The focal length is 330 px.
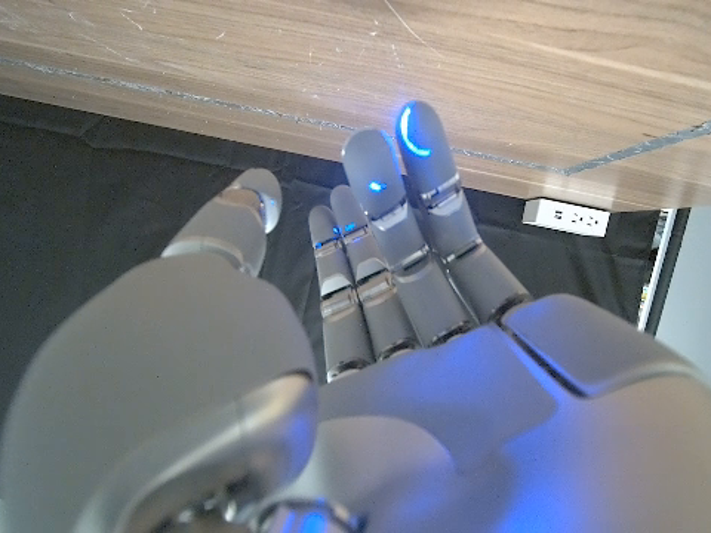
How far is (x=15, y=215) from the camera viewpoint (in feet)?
2.581

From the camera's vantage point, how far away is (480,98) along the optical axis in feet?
0.833

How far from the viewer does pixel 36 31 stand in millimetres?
347

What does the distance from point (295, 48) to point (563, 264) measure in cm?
64.2

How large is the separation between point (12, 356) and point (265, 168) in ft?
2.238

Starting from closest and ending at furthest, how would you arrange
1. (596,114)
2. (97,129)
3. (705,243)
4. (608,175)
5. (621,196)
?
(596,114), (608,175), (621,196), (97,129), (705,243)

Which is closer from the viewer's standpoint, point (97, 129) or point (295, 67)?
point (295, 67)

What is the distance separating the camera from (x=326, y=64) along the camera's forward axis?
26.3 centimetres

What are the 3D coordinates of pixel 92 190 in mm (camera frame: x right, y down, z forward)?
(-538, -144, 758)

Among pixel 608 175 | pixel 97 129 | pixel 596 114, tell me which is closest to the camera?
pixel 596 114

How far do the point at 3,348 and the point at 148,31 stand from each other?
2.851 feet

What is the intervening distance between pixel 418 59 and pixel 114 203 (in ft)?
2.481

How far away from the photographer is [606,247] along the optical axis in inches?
24.33

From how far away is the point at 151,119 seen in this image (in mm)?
651

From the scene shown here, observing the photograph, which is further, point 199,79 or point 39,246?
point 39,246

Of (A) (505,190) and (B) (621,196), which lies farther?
(A) (505,190)

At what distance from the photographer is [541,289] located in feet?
2.170

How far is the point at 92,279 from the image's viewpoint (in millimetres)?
775

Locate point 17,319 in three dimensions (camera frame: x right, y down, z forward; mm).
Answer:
(-726, 107, 806)

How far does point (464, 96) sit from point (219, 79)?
9.66 inches

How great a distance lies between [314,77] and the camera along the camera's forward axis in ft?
0.958

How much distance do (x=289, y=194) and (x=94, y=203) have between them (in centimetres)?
41.1

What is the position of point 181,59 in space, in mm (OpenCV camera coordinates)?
(-157, -174, 328)
